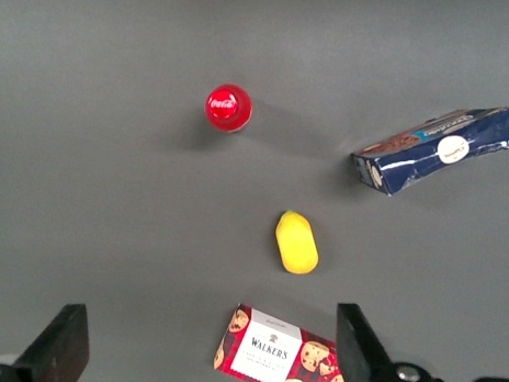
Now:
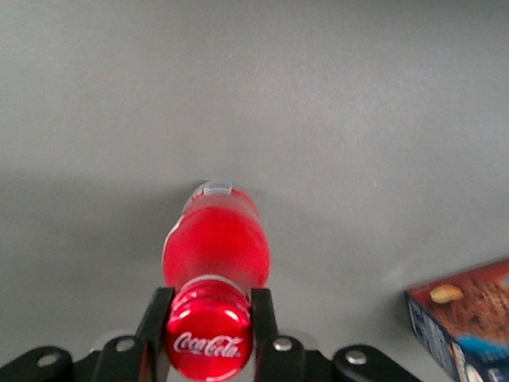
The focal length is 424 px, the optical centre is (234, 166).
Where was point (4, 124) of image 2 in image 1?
[107, 75]
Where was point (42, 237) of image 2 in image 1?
[132, 139]
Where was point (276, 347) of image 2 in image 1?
on the gripper
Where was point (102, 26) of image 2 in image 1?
[157, 14]
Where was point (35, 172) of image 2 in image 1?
[126, 101]
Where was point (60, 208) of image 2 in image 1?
[141, 120]
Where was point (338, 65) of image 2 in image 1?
[294, 20]
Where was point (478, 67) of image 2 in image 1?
[380, 11]
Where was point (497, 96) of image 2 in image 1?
[394, 27]
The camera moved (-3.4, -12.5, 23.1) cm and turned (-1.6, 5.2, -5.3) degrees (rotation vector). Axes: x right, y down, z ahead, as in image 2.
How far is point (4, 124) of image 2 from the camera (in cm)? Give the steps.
Match in image 1: (107, 75)
Lens distortion: small
Without the rotation = (107, 75) rotated by (1.6, -5.2, 5.3) degrees = (73, 46)
Disparity in y = 46 - 124 = -78 px
Pixels from centre = 46 - 166 = -120 px
Depth = (focal length * move down - pixels from centre * move ahead) / disparity = (424 * (-12.5) - (-120) * 23.1) / (-78) = (-5300 - (-2772)) / (-78) = -2528 / (-78) = 32.4 cm
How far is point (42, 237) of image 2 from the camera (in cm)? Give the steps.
Match in image 1: (132, 139)
Lens distortion: small
Without the rotation = (132, 139) rotated by (1.6, -5.2, 5.3) degrees = (94, 115)
Disparity in y = 115 - 237 = -122 px
Pixels from centre = 115 - 166 = -51 px
Depth = (focal length * move down - pixels from centre * move ahead) / disparity = (424 * (-12.5) - (-51) * 23.1) / (-122) = (-5300 - (-1178.1)) / (-122) = -4121.9 / (-122) = 33.8 cm
